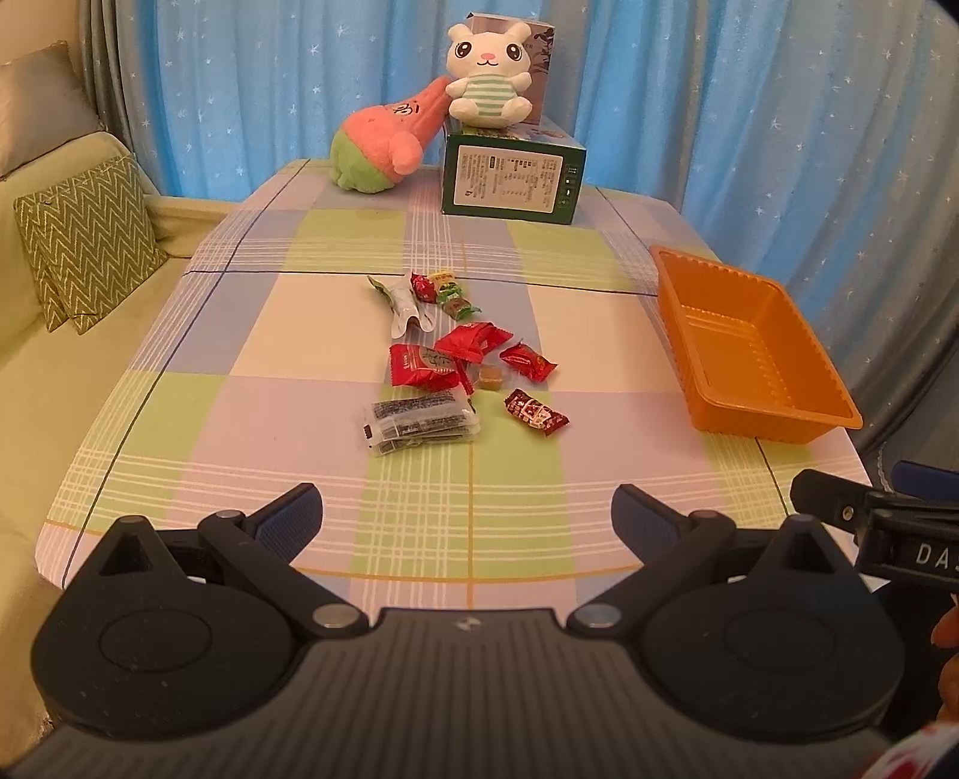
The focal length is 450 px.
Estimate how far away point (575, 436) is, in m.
0.369
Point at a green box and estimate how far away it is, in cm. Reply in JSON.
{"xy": [521, 171], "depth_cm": 59.8}
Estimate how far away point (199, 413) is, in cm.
33.8
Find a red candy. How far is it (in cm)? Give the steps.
Pixel: (521, 358)
Edge pixels: (507, 349), (547, 375)
Apparent size = √((547 − 507)² + (375 − 349)²) = 48 px
Physical size ≈ 4.4 cm
Distance from the camera = focal length × physical size / apparent size = 450 × 4.4 / 48 = 41.3 cm
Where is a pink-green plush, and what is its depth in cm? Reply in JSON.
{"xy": [377, 144], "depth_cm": 60.8}
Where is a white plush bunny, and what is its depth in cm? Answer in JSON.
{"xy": [487, 66], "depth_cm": 52.5}
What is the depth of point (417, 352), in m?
0.371
